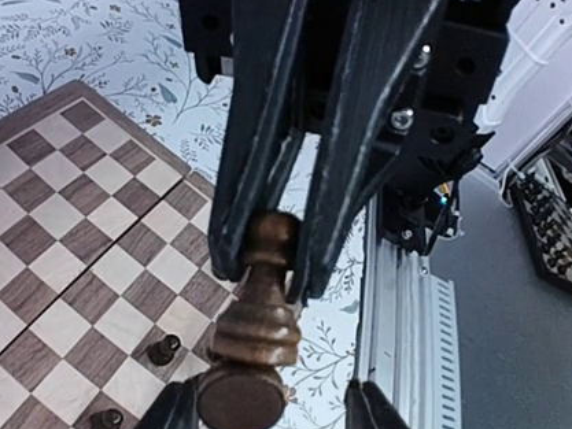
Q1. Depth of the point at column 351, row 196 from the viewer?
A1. 8.6 centimeters

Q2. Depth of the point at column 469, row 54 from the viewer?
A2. 12.7 centimeters

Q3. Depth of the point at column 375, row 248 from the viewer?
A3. 50.4 centimeters

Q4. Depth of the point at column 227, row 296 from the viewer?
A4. 34.3 centimeters

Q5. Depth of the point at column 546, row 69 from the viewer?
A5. 64.9 centimeters

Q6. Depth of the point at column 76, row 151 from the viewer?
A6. 34.7 centimeters

